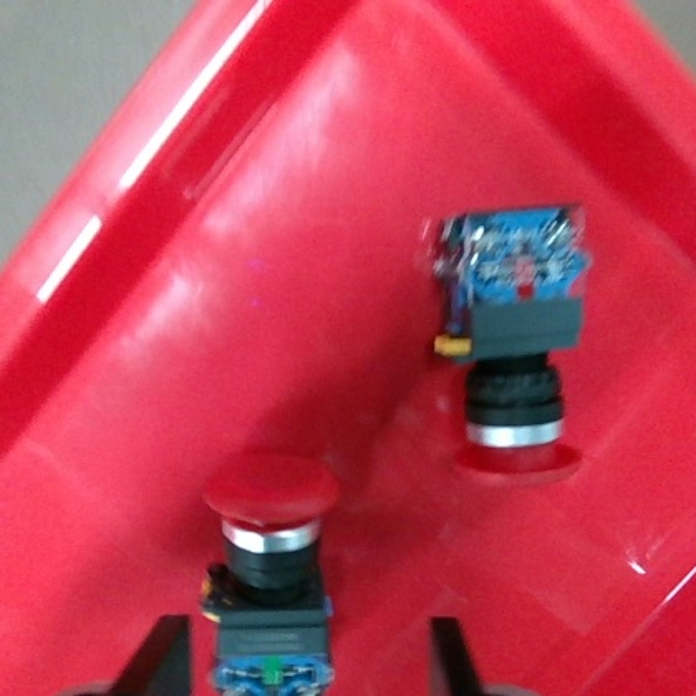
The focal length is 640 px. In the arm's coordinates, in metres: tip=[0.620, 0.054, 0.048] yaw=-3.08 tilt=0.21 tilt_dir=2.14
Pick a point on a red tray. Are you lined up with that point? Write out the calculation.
Red tray: at (221, 294)
Spot straight below the gripper: (306, 606)
Offset right in the image ≈ -0.021 m
Offset up in the image ≈ 0.085 m
Image right, in the arm's axes = (cos(yaw), sin(yaw)) = (cos(-3.08), sin(-3.08)) = (-0.998, -0.062)
Image up, in the arm's axes = (-sin(yaw), cos(yaw)) = (0.062, -0.998)
Move = offset right * image right + offset up * image up = -0.021 * (-0.998, -0.062) + 0.085 * (0.062, -0.998) = (0.026, -0.084) m
Target = tip + move = (0.620, 0.054) + (0.026, -0.084) = (0.646, -0.030) m
Length of the move = sqrt(0.026^2 + (-0.084)^2) = 0.088 m
Lined up (within 0.02 m)? 0.088 >= 0.02, so no
